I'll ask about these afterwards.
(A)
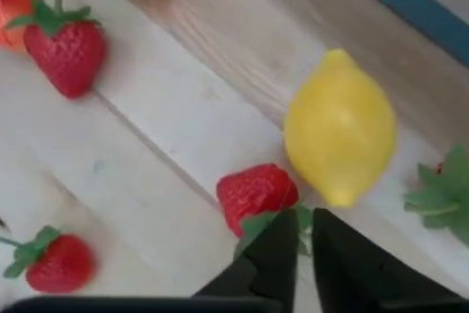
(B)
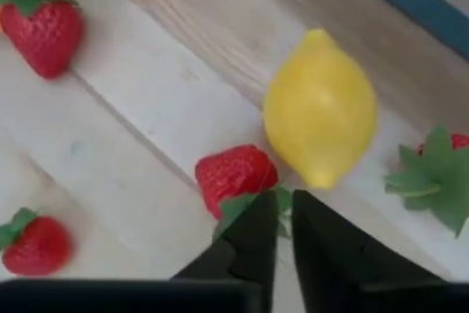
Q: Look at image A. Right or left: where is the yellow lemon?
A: right
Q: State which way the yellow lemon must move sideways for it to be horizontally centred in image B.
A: left
